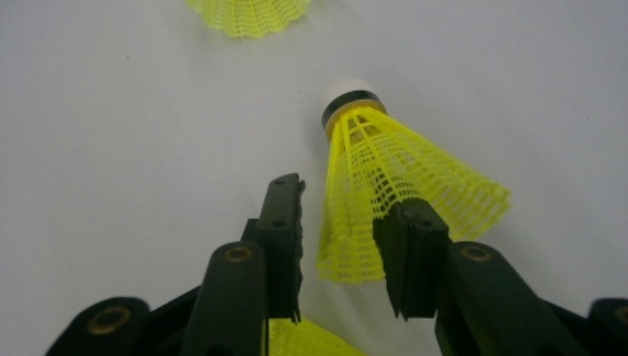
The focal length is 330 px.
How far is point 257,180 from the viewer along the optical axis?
15.0cm

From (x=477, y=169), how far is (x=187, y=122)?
137 millimetres

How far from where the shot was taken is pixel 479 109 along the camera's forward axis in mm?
155

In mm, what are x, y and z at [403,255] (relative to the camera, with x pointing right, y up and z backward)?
(21, -18, -75)

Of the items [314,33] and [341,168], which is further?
[314,33]

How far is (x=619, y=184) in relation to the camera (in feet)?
0.468

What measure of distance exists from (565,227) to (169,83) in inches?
7.63

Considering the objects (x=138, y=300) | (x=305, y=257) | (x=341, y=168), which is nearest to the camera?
(x=138, y=300)

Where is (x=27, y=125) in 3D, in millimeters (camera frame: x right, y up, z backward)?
(-143, 26, -162)

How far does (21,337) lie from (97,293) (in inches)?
1.34

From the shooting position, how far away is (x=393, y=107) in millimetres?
157

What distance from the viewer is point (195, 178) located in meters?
0.151

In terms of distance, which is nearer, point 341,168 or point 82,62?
point 341,168

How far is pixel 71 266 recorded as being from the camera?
0.142 metres

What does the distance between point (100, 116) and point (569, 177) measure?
0.222 metres

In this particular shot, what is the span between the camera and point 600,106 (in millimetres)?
153

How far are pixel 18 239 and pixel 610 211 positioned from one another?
0.854ft

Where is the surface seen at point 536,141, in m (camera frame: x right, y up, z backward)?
(0.101, 0.017, -0.149)

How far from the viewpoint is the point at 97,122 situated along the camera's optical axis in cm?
16.1

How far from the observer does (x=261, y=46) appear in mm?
169

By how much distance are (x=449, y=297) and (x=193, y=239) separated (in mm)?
110

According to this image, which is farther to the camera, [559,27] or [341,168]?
[559,27]

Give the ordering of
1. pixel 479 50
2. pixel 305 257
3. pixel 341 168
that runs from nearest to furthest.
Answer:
pixel 341 168 < pixel 305 257 < pixel 479 50
